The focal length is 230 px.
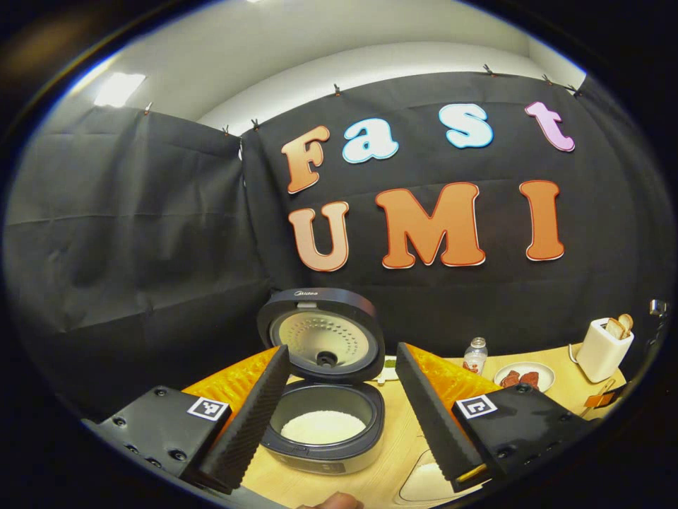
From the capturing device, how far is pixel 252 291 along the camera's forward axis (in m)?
1.13

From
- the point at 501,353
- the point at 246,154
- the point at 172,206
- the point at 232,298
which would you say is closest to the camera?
the point at 501,353

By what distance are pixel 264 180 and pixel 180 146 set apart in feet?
1.84

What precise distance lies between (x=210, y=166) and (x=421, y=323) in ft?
4.46

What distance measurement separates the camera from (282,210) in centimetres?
119.2

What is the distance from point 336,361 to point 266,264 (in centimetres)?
96.4

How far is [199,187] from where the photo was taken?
3.068 ft

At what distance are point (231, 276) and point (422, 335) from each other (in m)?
0.92

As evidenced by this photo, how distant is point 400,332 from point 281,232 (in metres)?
0.84

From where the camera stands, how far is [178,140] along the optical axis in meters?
0.80

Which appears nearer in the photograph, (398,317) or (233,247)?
(398,317)

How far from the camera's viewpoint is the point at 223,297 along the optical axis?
943mm

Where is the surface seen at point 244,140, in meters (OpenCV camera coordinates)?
(-0.636, -0.874, 1.241)

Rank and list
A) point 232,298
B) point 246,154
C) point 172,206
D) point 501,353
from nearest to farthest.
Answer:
point 501,353
point 172,206
point 232,298
point 246,154

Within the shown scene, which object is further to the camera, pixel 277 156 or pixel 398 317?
pixel 277 156

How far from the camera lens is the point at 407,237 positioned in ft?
2.58

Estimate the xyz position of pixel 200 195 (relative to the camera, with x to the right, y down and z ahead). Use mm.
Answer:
(-688, -336, 934)

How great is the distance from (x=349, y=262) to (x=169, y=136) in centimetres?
116.1

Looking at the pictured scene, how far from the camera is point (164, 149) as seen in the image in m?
0.72

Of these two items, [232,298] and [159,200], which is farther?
[232,298]

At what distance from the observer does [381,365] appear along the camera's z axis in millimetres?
373

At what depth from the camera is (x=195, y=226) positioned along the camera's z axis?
2.893 feet

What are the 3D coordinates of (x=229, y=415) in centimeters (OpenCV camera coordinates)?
(-4.4, 7.2, 5.9)
